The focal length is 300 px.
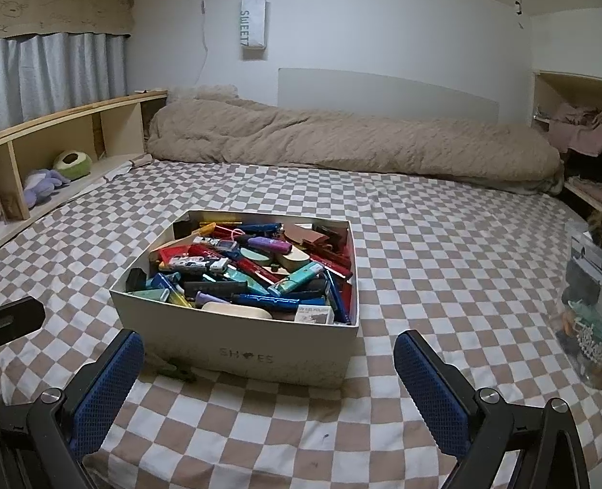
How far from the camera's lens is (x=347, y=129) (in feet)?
3.764

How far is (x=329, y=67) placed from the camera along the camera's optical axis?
122.7cm

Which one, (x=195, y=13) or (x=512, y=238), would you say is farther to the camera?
(x=195, y=13)

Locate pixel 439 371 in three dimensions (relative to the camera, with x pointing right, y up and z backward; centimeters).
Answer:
(4.6, -4.1, -8.3)

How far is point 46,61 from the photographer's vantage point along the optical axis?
2.314 feet

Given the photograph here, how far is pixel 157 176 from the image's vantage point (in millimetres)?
988

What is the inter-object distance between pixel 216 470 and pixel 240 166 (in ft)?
3.476

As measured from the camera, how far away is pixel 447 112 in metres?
1.249

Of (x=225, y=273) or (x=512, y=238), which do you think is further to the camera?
(x=512, y=238)

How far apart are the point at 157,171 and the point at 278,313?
0.962m

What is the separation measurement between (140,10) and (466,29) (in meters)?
1.724

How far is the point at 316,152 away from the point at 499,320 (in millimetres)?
902

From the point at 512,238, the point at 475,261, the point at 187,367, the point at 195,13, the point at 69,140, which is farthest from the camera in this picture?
the point at 195,13

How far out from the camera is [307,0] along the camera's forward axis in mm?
1056

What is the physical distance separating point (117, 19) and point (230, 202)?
4.319 ft

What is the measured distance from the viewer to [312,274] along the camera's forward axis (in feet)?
1.208

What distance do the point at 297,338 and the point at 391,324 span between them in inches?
7.94

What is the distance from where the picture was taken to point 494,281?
53.7 cm

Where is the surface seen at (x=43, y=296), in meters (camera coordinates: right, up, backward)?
(-0.478, -0.098, -0.395)

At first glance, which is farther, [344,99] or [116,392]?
[344,99]

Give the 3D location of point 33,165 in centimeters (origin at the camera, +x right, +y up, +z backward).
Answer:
(-99.1, 30.6, -74.6)

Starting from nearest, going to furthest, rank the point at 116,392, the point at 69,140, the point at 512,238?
the point at 116,392 → the point at 512,238 → the point at 69,140

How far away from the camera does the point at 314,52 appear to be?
3.927 ft
